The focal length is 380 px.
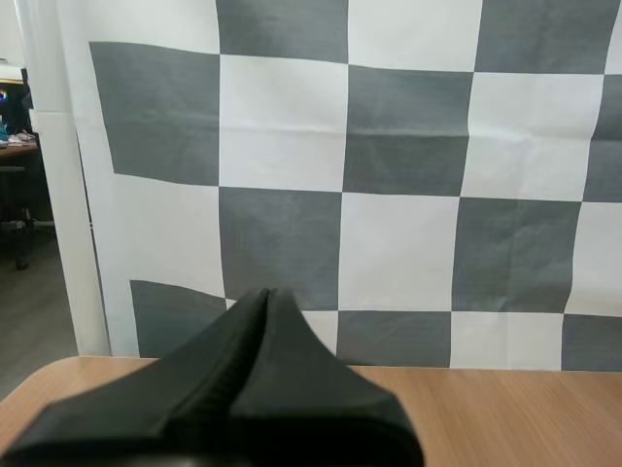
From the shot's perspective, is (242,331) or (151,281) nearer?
(242,331)

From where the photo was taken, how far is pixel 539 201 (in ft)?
1.62

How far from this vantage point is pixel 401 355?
517 mm

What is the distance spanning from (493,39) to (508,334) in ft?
1.25

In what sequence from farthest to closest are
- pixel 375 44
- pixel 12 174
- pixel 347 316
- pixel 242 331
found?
1. pixel 12 174
2. pixel 347 316
3. pixel 375 44
4. pixel 242 331

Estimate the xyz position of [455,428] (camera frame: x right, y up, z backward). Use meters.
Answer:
(0.152, -0.218, -0.414)

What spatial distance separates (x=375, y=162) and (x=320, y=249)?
0.435ft

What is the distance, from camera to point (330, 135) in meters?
0.47

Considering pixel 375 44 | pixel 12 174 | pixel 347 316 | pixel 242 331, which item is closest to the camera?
pixel 242 331

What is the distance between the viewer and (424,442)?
395mm

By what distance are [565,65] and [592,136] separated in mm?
95

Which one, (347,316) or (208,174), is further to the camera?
(347,316)

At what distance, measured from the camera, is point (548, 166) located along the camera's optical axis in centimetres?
48.2

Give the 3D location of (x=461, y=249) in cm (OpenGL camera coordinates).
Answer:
(19.3, -2.4, -50.9)

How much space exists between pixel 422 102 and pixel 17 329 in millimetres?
1985

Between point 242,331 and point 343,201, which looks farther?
point 343,201

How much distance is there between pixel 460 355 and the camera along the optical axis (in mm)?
518

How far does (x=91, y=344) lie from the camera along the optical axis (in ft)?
1.78

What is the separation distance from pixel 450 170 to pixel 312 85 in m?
0.20

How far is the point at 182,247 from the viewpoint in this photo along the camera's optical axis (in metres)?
0.50

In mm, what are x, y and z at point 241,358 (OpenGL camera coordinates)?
(-18, -30, -89)

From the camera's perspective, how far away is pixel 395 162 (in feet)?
1.58

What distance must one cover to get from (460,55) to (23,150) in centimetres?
287.4
